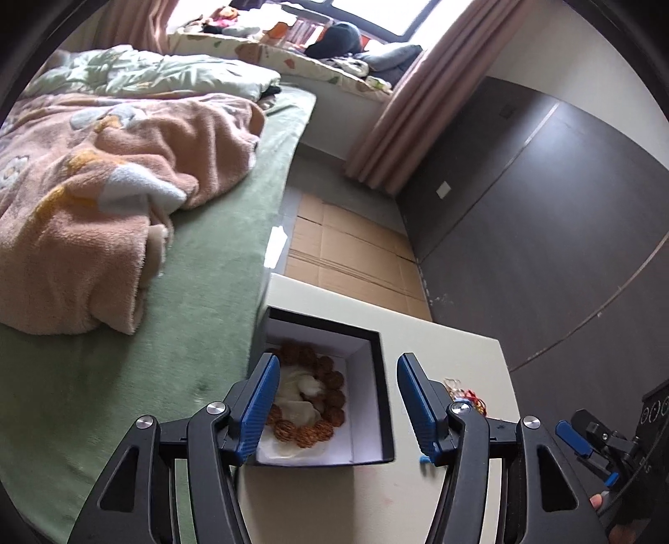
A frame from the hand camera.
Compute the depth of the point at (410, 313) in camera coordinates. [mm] Close to 1070mm.
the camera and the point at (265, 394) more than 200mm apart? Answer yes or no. No
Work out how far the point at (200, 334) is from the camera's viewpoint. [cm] Maybe 20.5cm.
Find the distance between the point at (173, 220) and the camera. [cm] The camera is 25.7cm from the point at (173, 220).
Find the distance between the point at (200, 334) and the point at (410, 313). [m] Close to 0.971m.
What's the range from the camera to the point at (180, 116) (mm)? Around 258mm.
